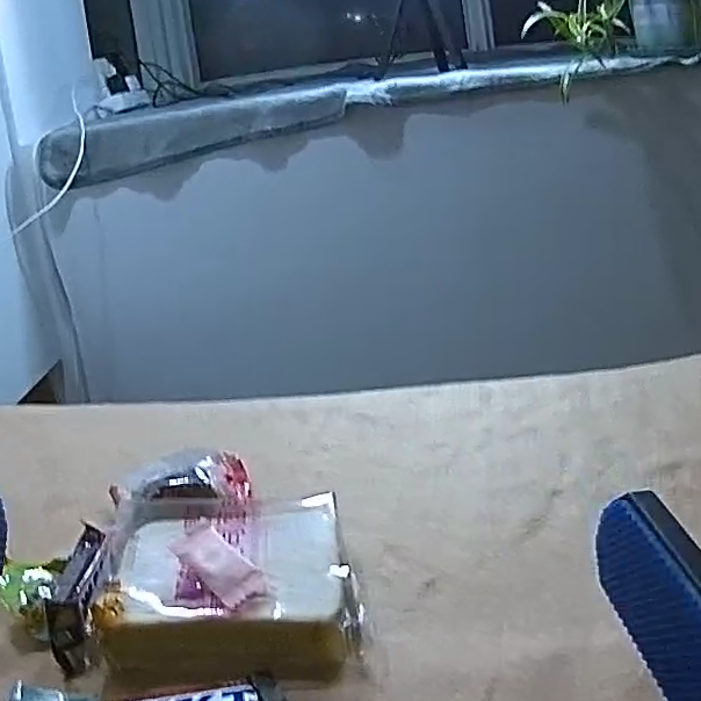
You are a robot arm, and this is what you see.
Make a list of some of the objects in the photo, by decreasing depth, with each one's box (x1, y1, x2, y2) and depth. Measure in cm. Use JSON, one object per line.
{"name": "pink candy wrapper", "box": [169, 522, 273, 613], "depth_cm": 28.6}
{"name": "packaged bread", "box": [95, 493, 364, 684], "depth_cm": 27.9}
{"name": "chocolate bar", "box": [45, 523, 107, 680], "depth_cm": 27.7}

